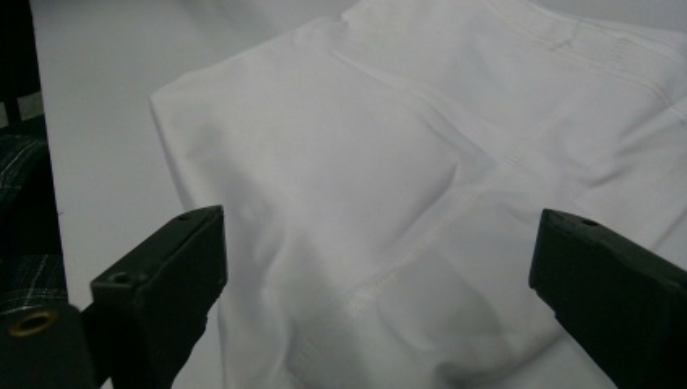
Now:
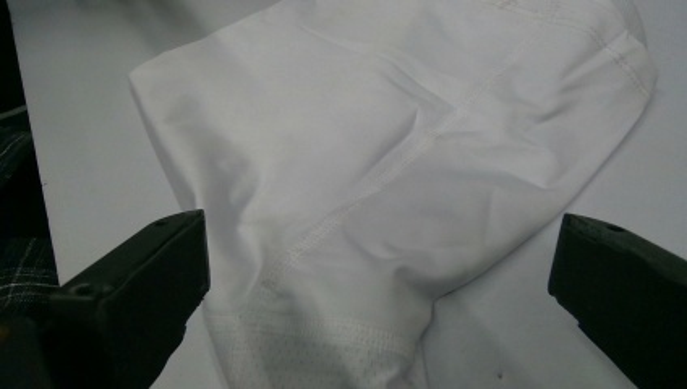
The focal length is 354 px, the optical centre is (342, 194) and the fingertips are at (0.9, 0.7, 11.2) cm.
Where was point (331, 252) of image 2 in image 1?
[365, 337]
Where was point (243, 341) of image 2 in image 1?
out of view
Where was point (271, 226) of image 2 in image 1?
[298, 293]
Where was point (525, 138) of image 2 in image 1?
[575, 205]
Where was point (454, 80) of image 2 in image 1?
[498, 130]
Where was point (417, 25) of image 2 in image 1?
[458, 60]
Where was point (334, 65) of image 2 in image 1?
[367, 101]
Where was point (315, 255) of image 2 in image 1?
[347, 338]
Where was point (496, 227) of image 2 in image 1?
[543, 311]
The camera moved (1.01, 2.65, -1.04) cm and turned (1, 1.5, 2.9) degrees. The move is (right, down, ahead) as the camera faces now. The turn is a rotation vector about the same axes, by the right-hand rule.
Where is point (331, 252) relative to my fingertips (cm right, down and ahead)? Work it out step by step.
Match in image 1: (365, 337)
Lens distortion: small
Without the rotation = (365, 337) rotated by (-1, -1.5, -2.9) degrees = (363, 343)
Disparity in y = 343 − 252 = 91 px
Pixels from centre = 343 − 194 = 149 px
Depth = (focal length × move down − pixels from centre × move ahead) / disparity = (354 × 2.65 − 149 × (-1.04)) / 91 = (938.1 − (-154.96)) / 91 = 1093.06 / 91 = 12.0 cm
Right of the camera = (x − centre x) × depth / focal length = (331 − 342) × 12.0 / 354 = -0.4 cm
Down from the camera = (y − centre y) × depth / focal length = (252 − 194) × 12.0 / 354 = 2.0 cm
From the fingertips = (right, down, depth) − fingertips = (-0.4, 2.0, 12.0) − (0.9, 0.7, 11.2) = (-1.3, 1.3, 0.8) cm
Would the fingertips close on that exact spot? maybe
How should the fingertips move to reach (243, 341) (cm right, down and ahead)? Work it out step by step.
Match in image 1: out of view, so can't triangulate
Depth by eye ≈ 11.9 cm
Right of the camera = (x − centre x) × depth / focal length = (243 − 342) × 11.9 / 354 = -3.3 cm
Down from the camera = (y − centre y) × depth / focal length = (341 − 194) × 11.9 / 354 = 4.9 cm
From the fingertips = (right, down, depth) − fingertips = (-3.3, 4.9, 11.9) − (0.9, 0.7, 11.2) = (-4.2, 4.2, 0.7) cm
Would the fingertips close on that exact spot? no
